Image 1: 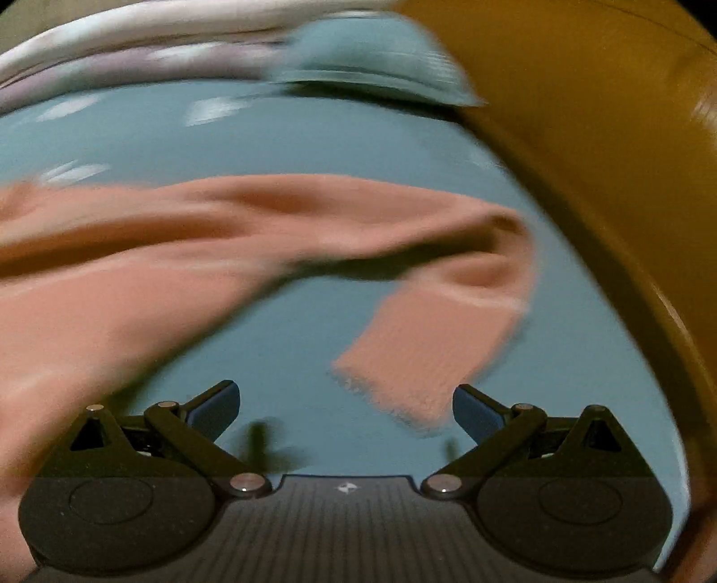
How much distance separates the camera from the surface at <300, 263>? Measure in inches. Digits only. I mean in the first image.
9.9
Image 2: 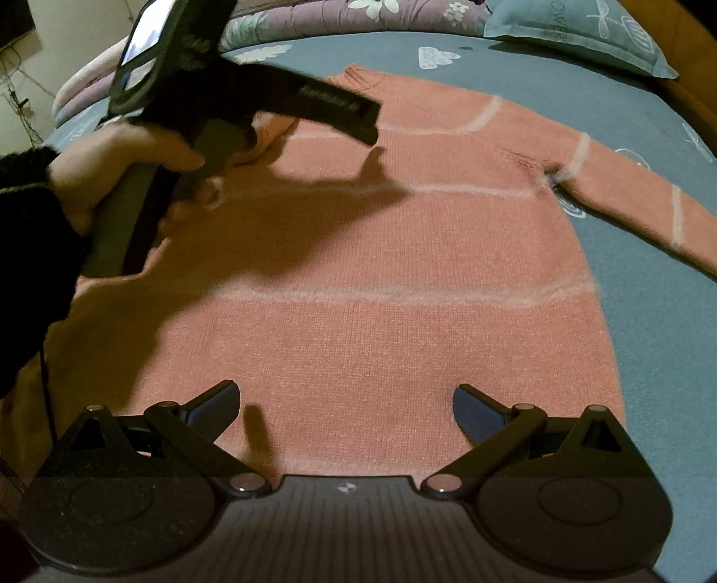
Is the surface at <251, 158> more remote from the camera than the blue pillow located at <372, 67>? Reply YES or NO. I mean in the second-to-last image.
NO
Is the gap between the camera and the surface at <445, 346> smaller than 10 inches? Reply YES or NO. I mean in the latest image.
YES
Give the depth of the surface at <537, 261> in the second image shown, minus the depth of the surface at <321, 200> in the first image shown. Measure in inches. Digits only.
-3.9
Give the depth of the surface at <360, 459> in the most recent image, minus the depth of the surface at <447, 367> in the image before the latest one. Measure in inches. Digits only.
-3.3
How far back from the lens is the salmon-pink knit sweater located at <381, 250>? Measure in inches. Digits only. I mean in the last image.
7.5
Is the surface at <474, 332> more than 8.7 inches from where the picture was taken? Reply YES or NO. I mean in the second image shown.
NO
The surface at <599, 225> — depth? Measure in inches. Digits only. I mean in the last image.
7.6
